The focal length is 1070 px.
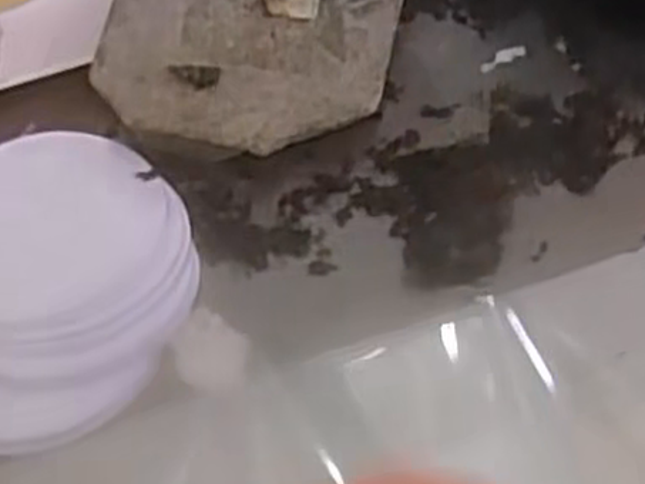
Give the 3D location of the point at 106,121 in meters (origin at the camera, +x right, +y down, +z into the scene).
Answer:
(-0.115, -0.064, 0.580)

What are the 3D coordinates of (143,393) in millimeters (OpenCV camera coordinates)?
(-82, 70, 501)

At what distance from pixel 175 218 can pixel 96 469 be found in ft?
0.432

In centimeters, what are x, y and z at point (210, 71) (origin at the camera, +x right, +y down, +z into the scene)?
(-5.8, -8.9, 56.1)

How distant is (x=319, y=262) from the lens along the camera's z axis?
0.538 meters

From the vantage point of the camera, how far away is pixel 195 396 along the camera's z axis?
0.499 meters

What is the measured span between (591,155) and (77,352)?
11.09 inches

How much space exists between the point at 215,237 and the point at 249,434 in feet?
0.370

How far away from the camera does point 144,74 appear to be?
0.560 m

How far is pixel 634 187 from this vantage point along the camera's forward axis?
55.7 cm

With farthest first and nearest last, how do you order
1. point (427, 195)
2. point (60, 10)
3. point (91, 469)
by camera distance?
point (60, 10) > point (427, 195) > point (91, 469)

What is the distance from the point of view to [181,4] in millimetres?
575

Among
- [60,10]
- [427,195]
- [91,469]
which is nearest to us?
[91,469]

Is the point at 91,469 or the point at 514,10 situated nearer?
the point at 91,469

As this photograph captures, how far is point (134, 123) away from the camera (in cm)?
56.3

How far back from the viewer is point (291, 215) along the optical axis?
556mm

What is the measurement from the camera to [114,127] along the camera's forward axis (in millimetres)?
579

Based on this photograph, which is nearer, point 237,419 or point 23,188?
point 237,419

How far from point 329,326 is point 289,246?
55 mm

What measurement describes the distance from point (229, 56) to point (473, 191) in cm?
14.7

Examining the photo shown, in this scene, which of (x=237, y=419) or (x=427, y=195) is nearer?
(x=237, y=419)

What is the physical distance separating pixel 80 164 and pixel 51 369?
117 millimetres

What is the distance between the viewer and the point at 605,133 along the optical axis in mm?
573
